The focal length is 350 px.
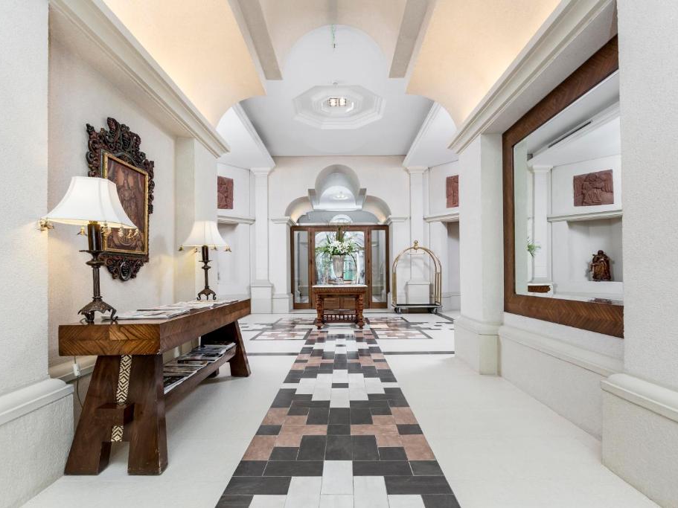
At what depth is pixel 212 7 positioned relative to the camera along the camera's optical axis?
9.97ft

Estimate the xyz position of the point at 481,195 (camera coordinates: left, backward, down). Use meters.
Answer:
(-1.59, -3.94, -0.66)

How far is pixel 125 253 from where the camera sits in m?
2.91

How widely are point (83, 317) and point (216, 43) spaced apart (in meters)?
2.78

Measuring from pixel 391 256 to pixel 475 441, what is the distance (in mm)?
7845

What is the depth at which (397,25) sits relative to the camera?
375 centimetres

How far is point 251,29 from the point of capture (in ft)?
11.6

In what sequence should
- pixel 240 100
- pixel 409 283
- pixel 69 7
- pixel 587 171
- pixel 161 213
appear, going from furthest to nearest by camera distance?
pixel 409 283 → pixel 240 100 → pixel 161 213 → pixel 587 171 → pixel 69 7

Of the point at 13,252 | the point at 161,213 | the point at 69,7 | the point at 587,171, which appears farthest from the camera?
the point at 161,213

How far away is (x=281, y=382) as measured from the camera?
140 inches

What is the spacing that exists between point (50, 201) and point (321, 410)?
94.1 inches

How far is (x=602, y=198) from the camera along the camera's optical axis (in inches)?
97.9

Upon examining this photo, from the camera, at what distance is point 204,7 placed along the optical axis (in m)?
3.04

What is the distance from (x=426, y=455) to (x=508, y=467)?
1.48 feet

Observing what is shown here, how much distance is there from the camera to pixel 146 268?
131 inches

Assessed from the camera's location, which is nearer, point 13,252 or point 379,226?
point 13,252

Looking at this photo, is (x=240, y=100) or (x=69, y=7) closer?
(x=69, y=7)

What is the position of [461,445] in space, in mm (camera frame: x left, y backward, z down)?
(-779, -2241, 1226)

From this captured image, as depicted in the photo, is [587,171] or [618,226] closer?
[618,226]

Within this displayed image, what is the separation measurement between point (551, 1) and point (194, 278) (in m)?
4.25

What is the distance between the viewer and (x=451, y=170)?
9.39 m

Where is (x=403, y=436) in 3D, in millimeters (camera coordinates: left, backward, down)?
(-439, -2379, 1236)

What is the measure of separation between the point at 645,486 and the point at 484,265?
2.44 meters
